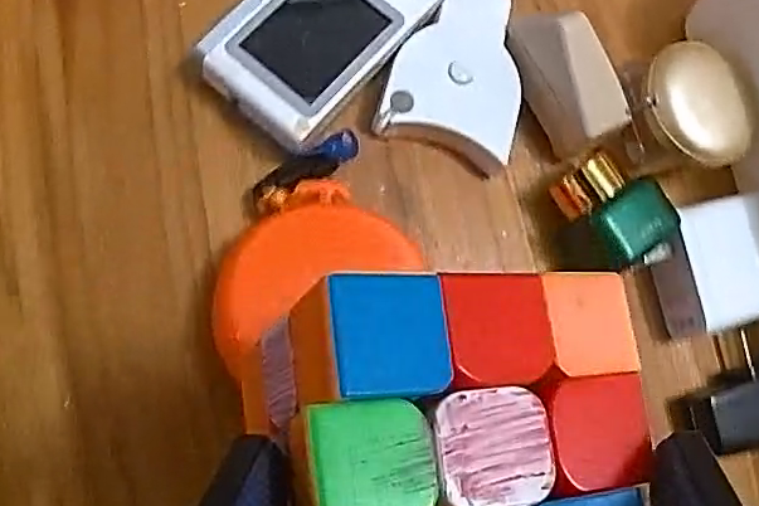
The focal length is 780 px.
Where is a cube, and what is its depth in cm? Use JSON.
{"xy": [468, 456], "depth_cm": 11.1}
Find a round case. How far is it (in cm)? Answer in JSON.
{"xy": [273, 286], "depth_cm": 24.5}
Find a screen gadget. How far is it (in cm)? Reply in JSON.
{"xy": [317, 34], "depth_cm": 28.3}
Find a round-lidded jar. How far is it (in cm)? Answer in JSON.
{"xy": [701, 103], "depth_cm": 30.2}
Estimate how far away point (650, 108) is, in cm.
29.9
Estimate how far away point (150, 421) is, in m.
0.263
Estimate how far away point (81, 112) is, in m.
0.276
